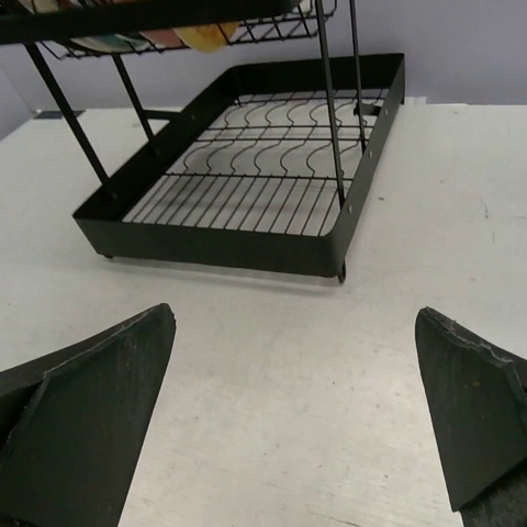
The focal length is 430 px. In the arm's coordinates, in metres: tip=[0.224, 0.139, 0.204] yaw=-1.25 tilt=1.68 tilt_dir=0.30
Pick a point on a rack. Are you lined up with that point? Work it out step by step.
Rack: at (253, 180)
Where the gripper would land if lowered vertically: (354, 499)
Offset right in the image ≈ -0.101 m
Offset up in the image ≈ 0.372 m
Image right, in the arm's axes = (cos(yaw), sin(yaw)) = (cos(-1.25), sin(-1.25)) = (0.315, -0.949)
Image up, in the arm's axes = (-sin(yaw), cos(yaw)) = (0.949, 0.315)
Move = offset right × image right + offset up × image up = -0.101 × (0.315, -0.949) + 0.372 × (0.949, 0.315) = (0.321, 0.213) m
New position = tip + move = (0.224, 0.139) + (0.321, 0.213) = (0.545, 0.352) m
Length of the move = √(0.321² + 0.213²) = 0.385 m
Lined up (within 0.02 m)? 0.385 ≥ 0.02, so no
